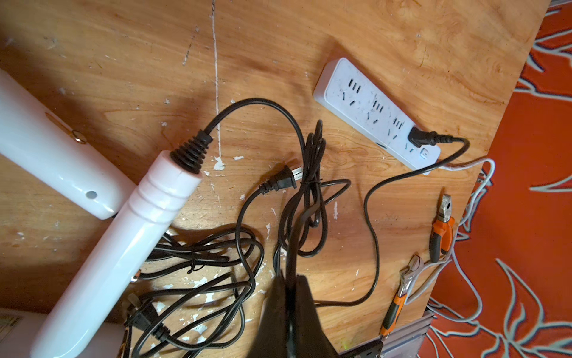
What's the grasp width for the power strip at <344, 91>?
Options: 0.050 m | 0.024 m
0.050 m
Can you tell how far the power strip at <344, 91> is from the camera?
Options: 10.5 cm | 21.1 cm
21.1 cm
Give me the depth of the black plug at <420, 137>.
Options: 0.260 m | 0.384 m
0.260 m
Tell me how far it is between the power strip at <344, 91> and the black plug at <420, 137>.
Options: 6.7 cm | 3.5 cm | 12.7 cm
12.7 cm
